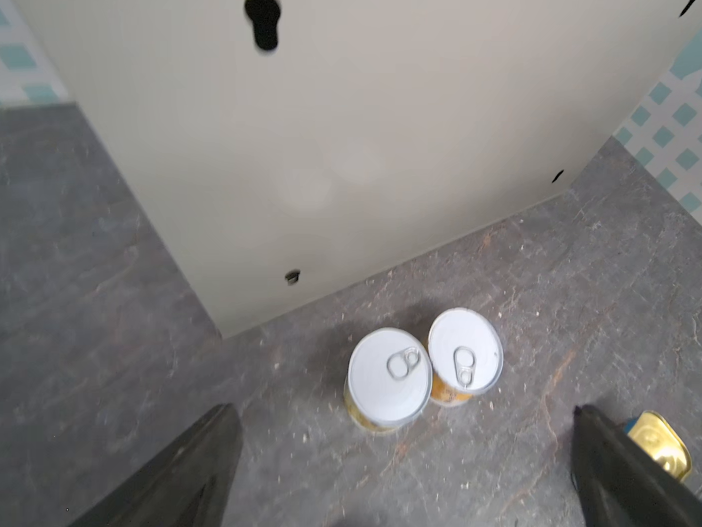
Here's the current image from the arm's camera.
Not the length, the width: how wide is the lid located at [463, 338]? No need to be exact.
I'd put it at 75 mm.

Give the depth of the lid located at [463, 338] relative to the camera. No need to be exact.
The lid located at [463, 338] sits about 328 mm away.

